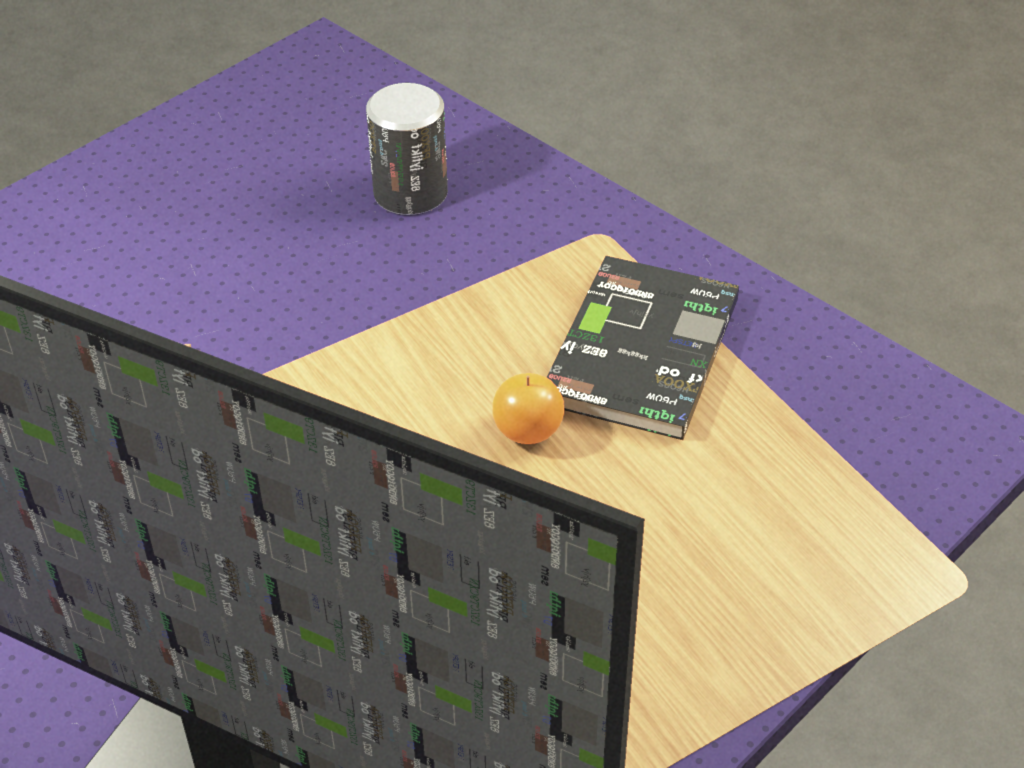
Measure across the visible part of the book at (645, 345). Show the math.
Actual size ≈ 13.2 cm
Endpoints: (575, 318), (709, 370)
Apparent size = √((709 − 575)² + (370 − 318)²) = 144 px
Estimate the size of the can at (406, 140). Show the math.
Actual size ≈ 12.7 cm
Endpoints: (403, 83), (412, 214)
Apparent size = √((412 − 403)² + (214 − 83)²) = 131 px
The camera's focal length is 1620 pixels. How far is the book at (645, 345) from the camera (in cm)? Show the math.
Depth = focal length × actual size / apparent size = 1620 × 13.2 / 144 = 148.5 cm
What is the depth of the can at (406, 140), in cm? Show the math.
Depth = focal length × actual size / apparent size = 1620 × 12.7 / 131 = 157.1 cm
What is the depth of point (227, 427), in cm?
79.7
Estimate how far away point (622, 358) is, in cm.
142.3
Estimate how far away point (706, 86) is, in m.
3.30
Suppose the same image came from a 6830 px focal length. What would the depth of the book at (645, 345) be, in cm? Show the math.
Depth = focal length × actual size / apparent size = 6830 × 13.2 / 144 = 626.1 cm
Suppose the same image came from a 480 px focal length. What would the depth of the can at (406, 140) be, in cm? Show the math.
Depth = focal length × actual size / apparent size = 480 × 12.7 / 131 = 46.5 cm
